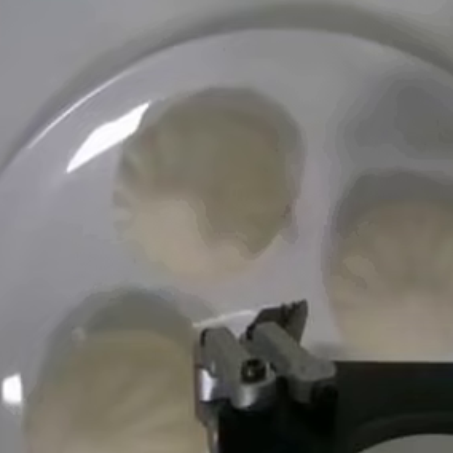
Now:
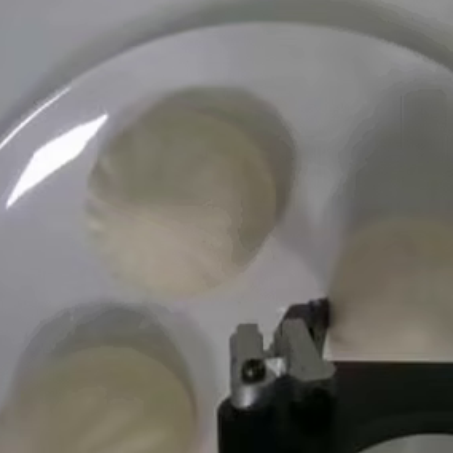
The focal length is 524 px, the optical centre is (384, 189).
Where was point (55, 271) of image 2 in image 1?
[80, 260]
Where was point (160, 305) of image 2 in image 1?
[178, 291]
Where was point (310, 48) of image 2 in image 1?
[316, 53]
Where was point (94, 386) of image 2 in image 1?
[120, 364]
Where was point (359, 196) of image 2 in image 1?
[362, 189]
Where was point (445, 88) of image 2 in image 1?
[441, 89]
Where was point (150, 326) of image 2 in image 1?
[169, 311]
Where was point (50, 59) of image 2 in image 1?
[74, 64]
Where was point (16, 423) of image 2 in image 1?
[49, 398]
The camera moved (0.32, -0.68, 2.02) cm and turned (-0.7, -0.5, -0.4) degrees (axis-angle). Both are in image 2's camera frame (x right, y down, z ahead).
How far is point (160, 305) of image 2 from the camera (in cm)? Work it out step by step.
Same point in image 1: (178, 291)
Lens distortion: small
Corrected for the turn = (178, 291) rotated by (0.7, 0.5, 0.4) degrees = (183, 283)
Disparity in x = 183 − 160 = 23 px
Pixels from centre = 183 − 384 = -201 px
Depth = (focal length × move right − pixels from centre × move ahead) ÷ disparity = (524 × 0.32 − (-201) × 2.02) ÷ 23 = (167.68 − (-406.02)) ÷ 23 = 573.7 ÷ 23 = 24.9 cm
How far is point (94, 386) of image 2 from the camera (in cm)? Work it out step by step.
Same point in image 1: (120, 364)
Lens distortion: small
Corrected for the turn = (120, 364) rotated by (0.7, 0.5, 0.4) degrees = (126, 354)
Disparity in x = 126 − 94 = 32 px
Pixels from centre = 126 − 384 = -258 px
Depth = (focal length × move right − pixels from centre × move ahead) ÷ disparity = (524 × 0.32 − (-258) × 2.02) ÷ 32 = (167.68 − (-521.16)) ÷ 32 = 688.84 ÷ 32 = 21.5 cm
